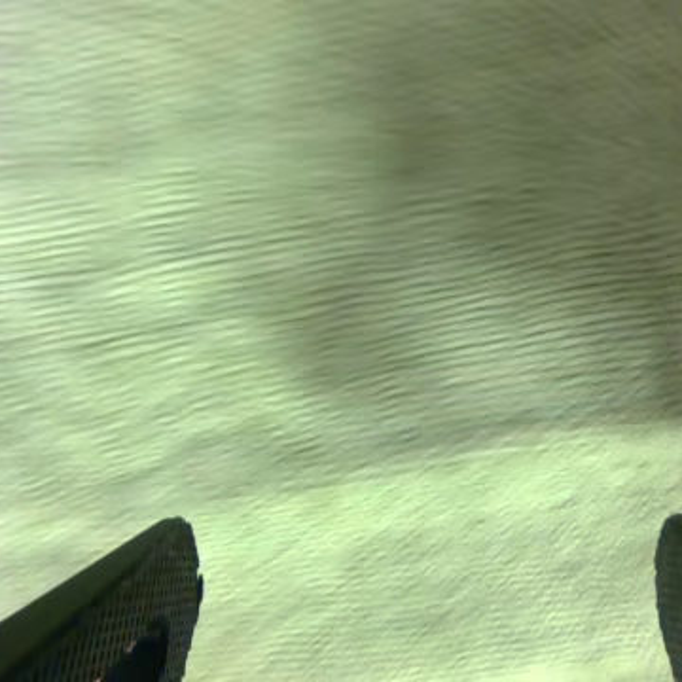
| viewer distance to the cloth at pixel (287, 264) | 0.122 m. |
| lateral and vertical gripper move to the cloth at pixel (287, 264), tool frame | Left: 0.026 m, up: 0.034 m. |
